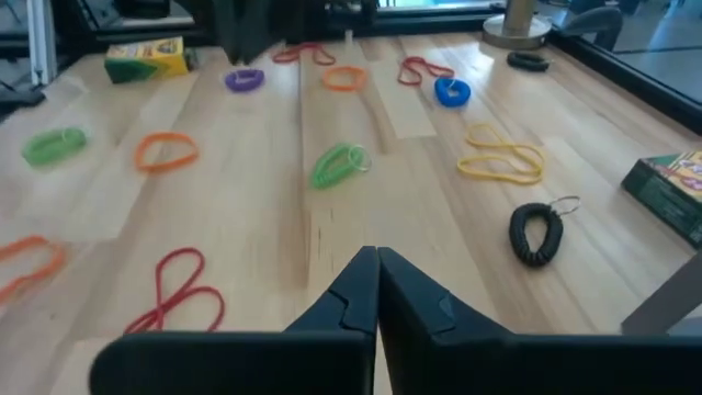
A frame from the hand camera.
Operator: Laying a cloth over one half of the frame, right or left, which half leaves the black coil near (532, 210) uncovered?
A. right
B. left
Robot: B. left
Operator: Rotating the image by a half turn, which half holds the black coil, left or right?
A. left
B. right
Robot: A. left
